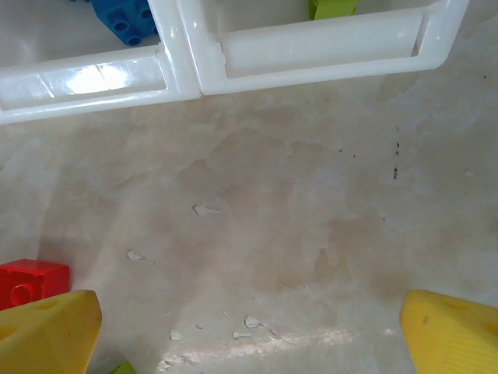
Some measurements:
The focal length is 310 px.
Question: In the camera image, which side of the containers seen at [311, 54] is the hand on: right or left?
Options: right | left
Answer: left

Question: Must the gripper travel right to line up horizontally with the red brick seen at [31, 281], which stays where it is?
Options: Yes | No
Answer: No

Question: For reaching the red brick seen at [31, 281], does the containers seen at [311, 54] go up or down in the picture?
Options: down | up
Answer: down

